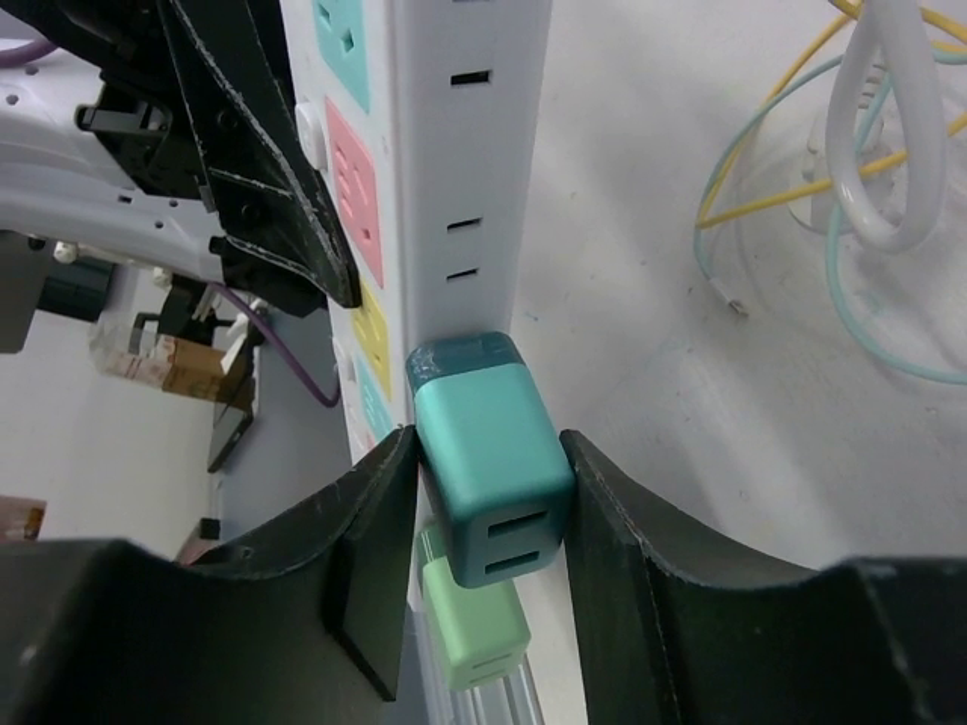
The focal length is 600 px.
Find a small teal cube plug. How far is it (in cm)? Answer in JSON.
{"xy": [487, 476], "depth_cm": 11.9}
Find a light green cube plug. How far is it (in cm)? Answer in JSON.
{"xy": [476, 632], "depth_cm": 17.7}
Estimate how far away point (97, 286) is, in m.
2.572
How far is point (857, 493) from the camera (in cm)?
20.4
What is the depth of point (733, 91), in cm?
29.1
